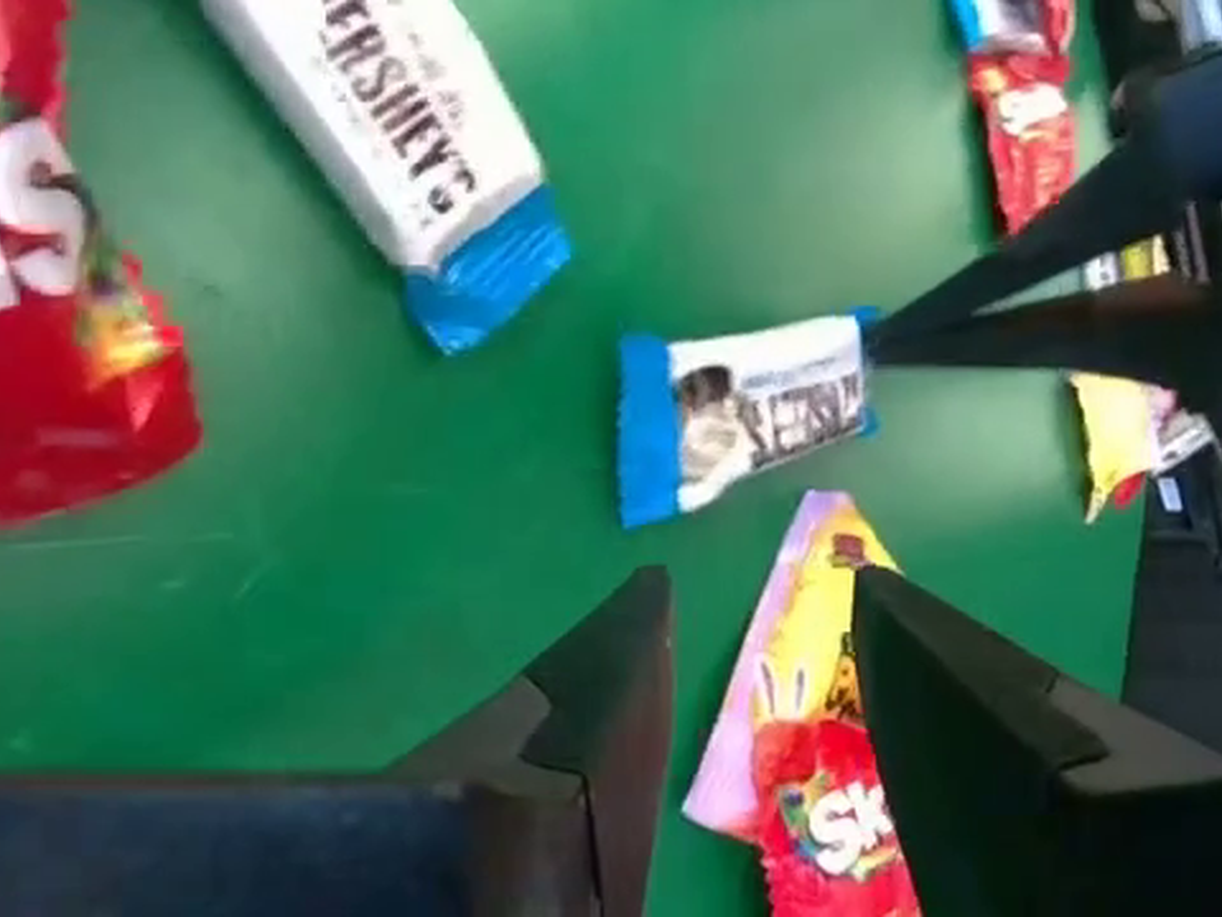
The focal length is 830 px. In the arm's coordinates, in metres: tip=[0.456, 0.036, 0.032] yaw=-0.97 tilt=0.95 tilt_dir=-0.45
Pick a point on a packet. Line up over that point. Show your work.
Packet: at (372, 72)
Going straight down, the gripper lands at: (559, 593)
Error right in the picture: about -0.042 m
Error up in the picture: about 0.068 m
Picture right, in the arm's axes = (cos(yaw), sin(yaw)) = (cos(-0.97), sin(-0.97)) = (0.565, -0.825)
Picture up, in the arm's axes = (-sin(yaw), cos(yaw)) = (0.825, 0.565)
Move = error right * picture right + error up * picture up = -0.042 * (0.565, -0.825) + 0.068 * (0.825, 0.565) = (0.032, 0.073) m
Goal = tip + move = (0.456, 0.036) + (0.032, 0.073) = (0.488, 0.109) m
Length of the move = sqrt(0.032^2 + 0.073^2) = 0.080 m
Already lined up (within 0.02 m)? 0.080 >= 0.02, so no
